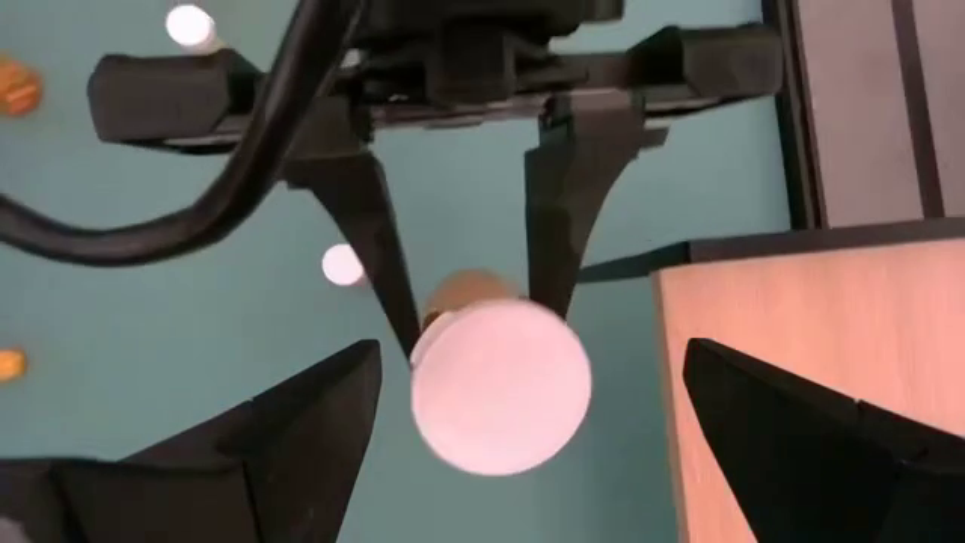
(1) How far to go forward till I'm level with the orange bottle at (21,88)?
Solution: Around 26.6 centimetres
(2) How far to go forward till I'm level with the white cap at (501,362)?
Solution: Around 0.7 centimetres
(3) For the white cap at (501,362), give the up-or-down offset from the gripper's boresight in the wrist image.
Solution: Down by 0.6 centimetres
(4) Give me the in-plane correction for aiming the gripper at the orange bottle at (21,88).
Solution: Left by 33.6 centimetres and up by 5.8 centimetres
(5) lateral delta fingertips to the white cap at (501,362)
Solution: Left by 0.7 centimetres
